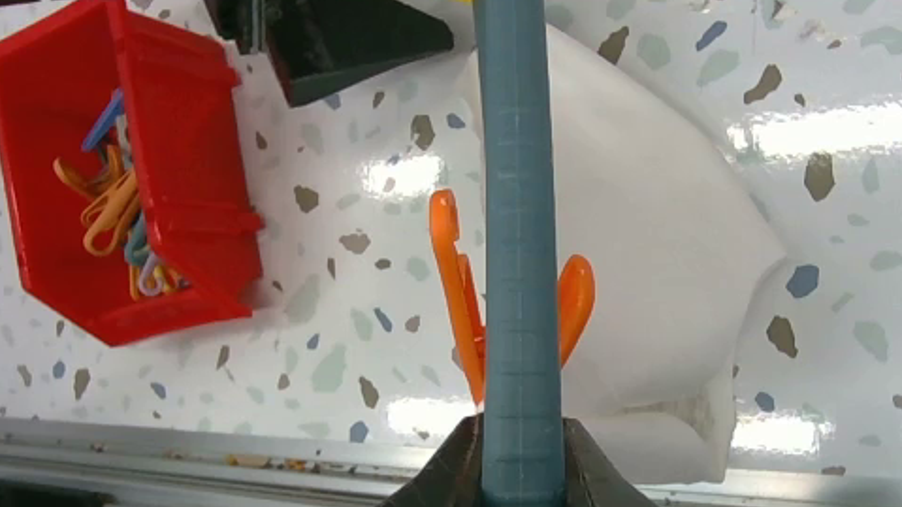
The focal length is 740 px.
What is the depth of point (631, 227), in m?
0.326
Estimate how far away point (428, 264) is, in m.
0.405
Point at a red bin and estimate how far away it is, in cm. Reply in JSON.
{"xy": [53, 74], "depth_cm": 43.8}
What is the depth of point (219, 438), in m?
0.481
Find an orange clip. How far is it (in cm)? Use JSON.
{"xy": [577, 285], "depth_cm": 14.4}
